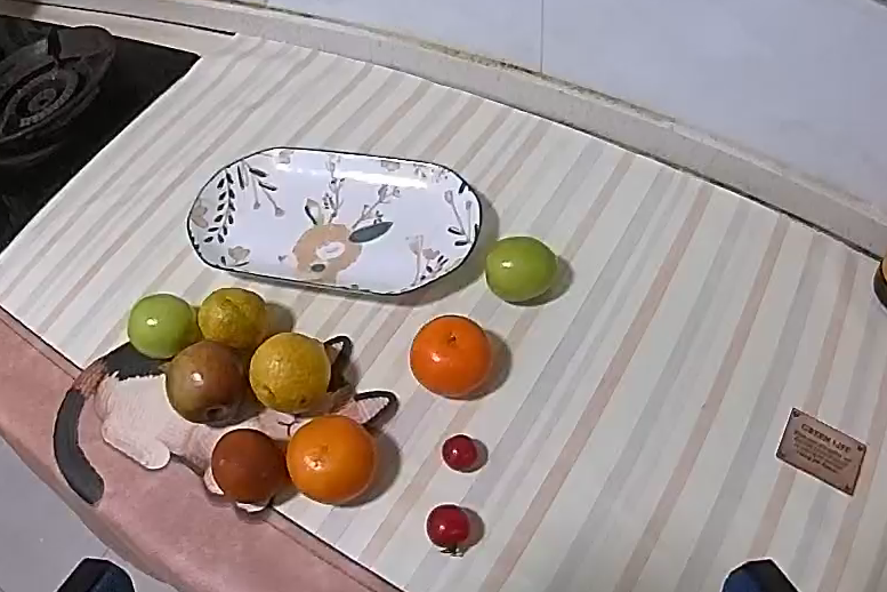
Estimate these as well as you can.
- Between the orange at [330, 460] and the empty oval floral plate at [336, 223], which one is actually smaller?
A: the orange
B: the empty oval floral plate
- A
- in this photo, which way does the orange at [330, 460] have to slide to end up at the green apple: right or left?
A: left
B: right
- B
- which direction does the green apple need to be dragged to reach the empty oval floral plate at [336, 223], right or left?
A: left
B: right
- A
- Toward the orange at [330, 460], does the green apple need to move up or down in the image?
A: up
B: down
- B
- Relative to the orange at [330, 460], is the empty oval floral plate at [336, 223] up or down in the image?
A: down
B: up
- B
